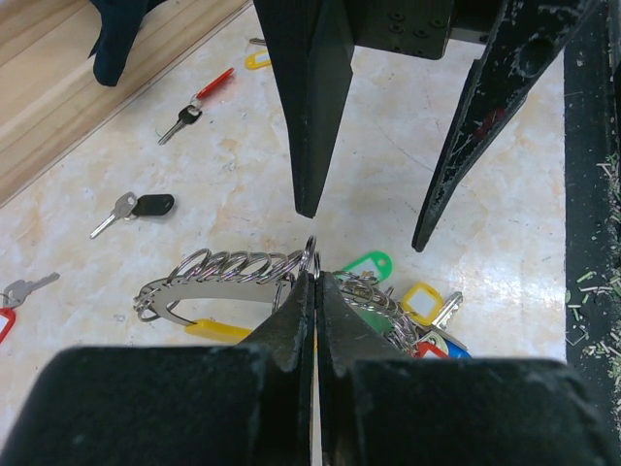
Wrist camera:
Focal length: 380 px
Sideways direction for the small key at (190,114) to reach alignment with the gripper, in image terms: right.
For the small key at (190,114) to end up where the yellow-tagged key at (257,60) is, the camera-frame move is 6.4 centimeters right, 6.1 centimeters up and 1.6 centimeters forward.
